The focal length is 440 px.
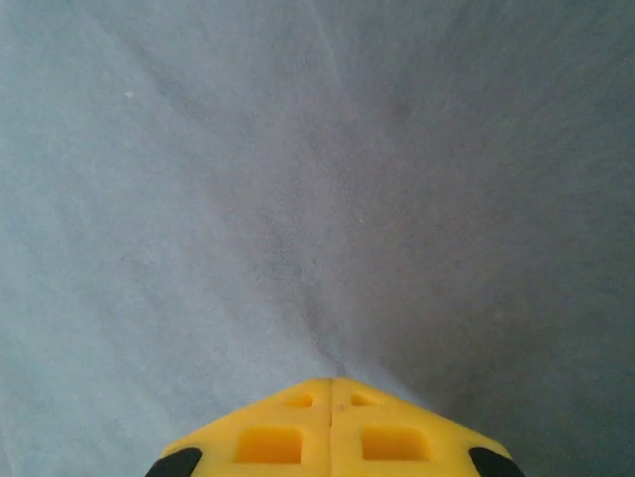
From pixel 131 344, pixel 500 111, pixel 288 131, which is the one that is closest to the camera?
pixel 500 111

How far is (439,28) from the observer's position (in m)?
0.086

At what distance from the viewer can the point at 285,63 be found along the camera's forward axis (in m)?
0.107

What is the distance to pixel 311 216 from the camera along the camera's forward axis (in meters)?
0.115

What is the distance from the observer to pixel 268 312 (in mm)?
133

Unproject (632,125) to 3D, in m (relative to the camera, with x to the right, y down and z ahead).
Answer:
(0.055, -0.020, 0.073)

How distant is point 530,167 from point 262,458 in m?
0.073

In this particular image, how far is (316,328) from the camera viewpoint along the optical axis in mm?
124

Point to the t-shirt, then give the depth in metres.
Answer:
(306, 171), 0.112 metres

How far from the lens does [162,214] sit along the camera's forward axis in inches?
5.80

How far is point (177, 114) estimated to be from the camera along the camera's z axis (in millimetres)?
132

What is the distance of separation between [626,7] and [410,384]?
9.1cm

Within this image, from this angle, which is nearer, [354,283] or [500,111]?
[500,111]

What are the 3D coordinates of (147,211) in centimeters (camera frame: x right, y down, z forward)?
(-5.8, -0.9, 15.1)

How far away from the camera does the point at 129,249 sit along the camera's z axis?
0.534 feet

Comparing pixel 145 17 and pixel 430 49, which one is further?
pixel 145 17

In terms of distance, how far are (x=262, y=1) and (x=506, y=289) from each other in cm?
8.8
